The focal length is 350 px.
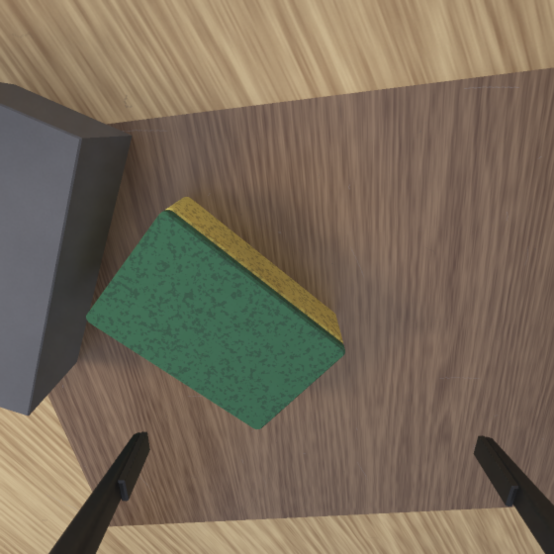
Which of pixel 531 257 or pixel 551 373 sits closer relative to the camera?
pixel 531 257

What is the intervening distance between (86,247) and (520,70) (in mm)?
208

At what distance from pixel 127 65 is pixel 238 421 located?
0.680 feet

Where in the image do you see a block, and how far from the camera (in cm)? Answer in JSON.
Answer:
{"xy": [49, 236], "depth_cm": 13.8}

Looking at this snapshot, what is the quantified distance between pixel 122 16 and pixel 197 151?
0.197 ft

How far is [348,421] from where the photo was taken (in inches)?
9.03

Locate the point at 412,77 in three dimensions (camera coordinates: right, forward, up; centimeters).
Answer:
(5.9, 15.4, 8.7)

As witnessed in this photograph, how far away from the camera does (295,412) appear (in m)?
0.227

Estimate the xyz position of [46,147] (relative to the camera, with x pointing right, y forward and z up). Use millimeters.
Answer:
(-82, 125, 46)

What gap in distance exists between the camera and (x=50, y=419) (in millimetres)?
237

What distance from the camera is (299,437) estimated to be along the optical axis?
0.774 feet

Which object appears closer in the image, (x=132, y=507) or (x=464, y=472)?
(x=464, y=472)

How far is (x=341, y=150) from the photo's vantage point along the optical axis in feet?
0.541

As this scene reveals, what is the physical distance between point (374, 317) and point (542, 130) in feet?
0.384

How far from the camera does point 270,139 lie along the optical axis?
0.164m

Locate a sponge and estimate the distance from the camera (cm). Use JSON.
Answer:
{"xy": [218, 316], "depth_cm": 15.9}

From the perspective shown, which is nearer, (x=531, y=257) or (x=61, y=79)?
(x=61, y=79)

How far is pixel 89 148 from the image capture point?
131 mm

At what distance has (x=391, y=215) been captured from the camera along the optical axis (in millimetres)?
176
